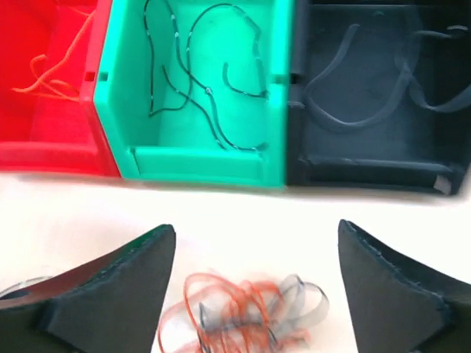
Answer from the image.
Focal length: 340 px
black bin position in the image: (378, 172)
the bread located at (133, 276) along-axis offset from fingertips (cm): Not in the image.
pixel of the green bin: (197, 163)
